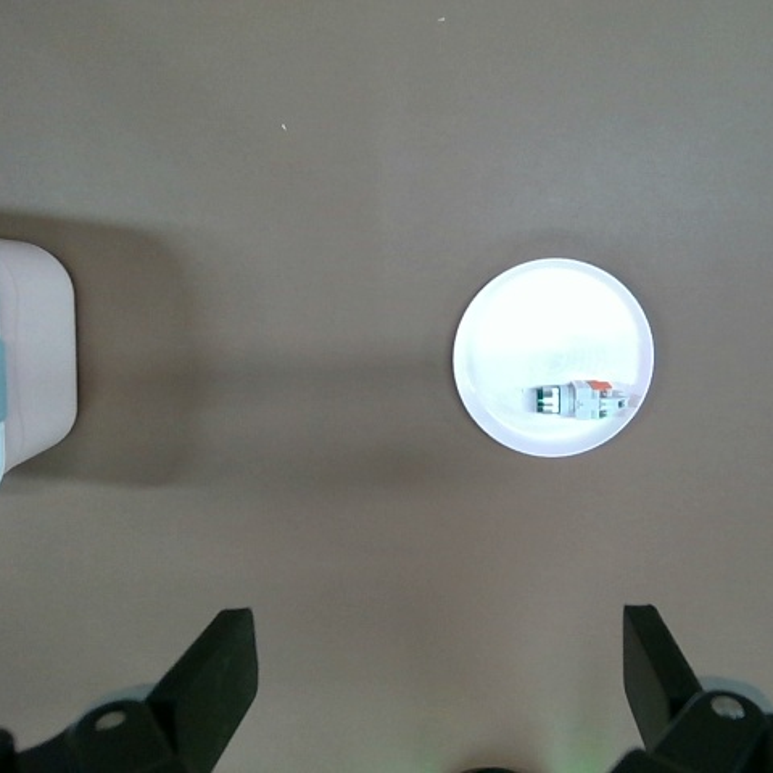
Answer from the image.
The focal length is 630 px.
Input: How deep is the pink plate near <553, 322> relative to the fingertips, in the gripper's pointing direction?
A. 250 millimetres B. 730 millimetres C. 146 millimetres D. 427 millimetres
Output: D. 427 millimetres
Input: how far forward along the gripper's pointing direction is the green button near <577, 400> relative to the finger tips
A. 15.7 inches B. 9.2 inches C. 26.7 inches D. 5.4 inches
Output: A. 15.7 inches
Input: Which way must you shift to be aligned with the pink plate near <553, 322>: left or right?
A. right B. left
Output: A. right
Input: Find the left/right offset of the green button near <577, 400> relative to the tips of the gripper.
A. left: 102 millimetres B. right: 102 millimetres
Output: B. right: 102 millimetres
